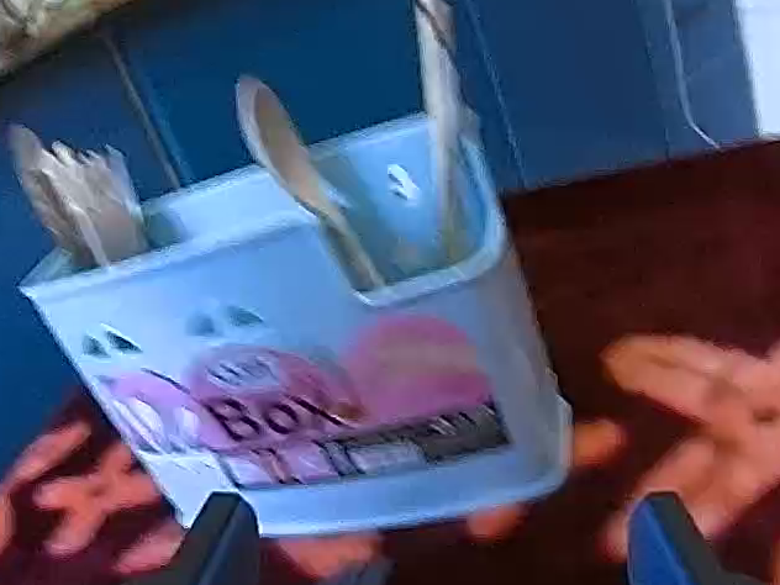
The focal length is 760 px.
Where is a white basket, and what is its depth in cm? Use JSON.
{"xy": [227, 351], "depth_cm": 26.8}
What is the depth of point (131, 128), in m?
0.715
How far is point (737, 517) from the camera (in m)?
0.244
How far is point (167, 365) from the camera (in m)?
0.279
